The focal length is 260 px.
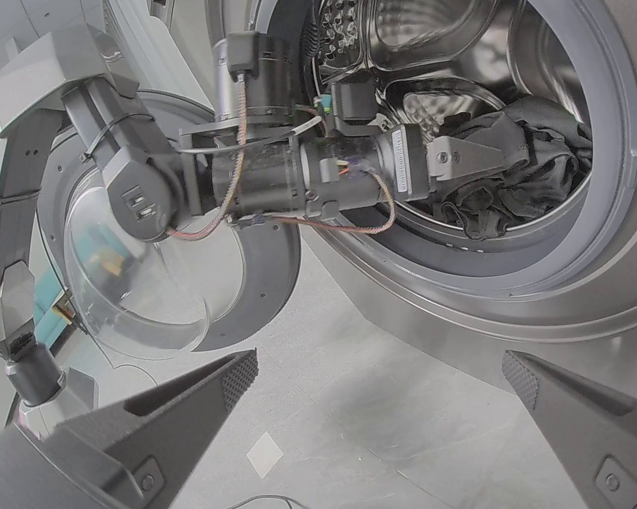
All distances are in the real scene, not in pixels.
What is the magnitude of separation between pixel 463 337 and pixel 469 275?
0.13m

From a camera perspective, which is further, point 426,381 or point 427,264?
point 426,381

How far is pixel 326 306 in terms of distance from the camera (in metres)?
0.81

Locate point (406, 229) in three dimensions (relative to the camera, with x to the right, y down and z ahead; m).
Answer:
(0.113, -0.031, 0.328)

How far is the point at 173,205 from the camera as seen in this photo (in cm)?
16.6

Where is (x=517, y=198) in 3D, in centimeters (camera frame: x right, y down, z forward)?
(21.2, -5.7, 22.7)

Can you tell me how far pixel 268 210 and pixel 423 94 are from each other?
0.41m

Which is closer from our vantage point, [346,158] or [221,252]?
[346,158]

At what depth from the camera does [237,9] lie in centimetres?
17.8

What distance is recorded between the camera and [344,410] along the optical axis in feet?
1.77

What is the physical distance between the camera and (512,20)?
18.9cm

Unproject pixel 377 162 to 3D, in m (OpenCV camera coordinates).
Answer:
(0.039, -0.063, 0.170)

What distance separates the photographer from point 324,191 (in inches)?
6.73

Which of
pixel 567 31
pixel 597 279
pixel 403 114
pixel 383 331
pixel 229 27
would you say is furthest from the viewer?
pixel 383 331

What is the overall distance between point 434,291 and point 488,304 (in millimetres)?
73

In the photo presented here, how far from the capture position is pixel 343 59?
408 millimetres

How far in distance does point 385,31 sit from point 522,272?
0.45m

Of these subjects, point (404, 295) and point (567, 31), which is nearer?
point (567, 31)

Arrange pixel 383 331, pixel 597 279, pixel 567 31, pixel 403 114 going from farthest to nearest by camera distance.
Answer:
pixel 383 331 > pixel 403 114 > pixel 597 279 > pixel 567 31

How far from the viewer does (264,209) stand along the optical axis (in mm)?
173

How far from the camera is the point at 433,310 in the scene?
32.1 cm

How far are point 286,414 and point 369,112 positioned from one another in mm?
673

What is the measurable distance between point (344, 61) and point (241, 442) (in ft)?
2.94
